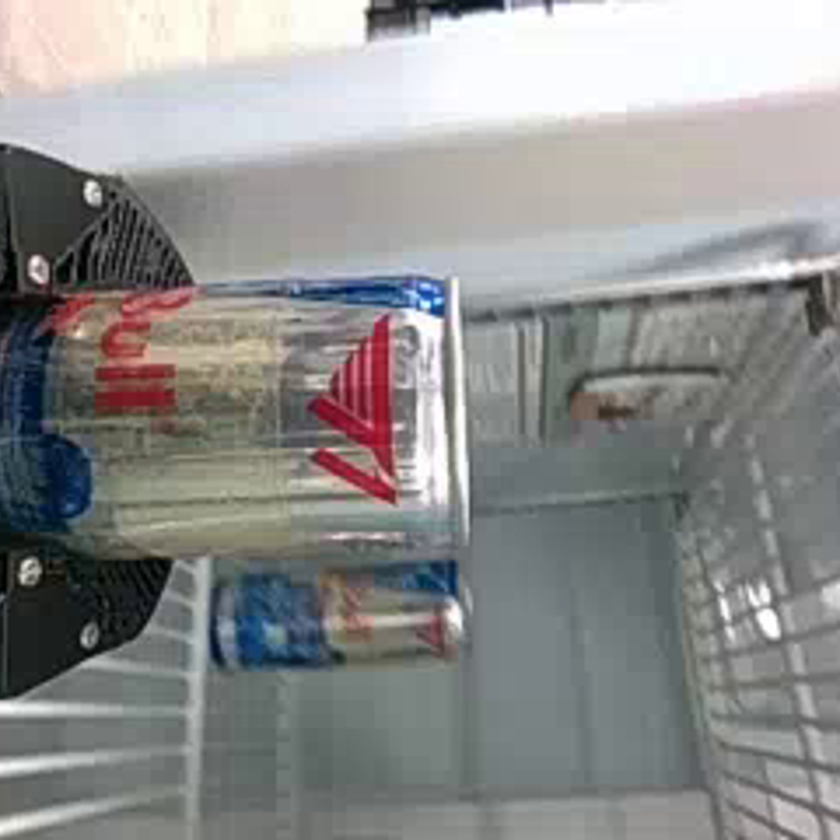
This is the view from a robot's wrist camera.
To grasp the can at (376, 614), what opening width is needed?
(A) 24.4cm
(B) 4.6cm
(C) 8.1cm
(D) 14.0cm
B
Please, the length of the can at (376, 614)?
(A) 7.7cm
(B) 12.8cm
B
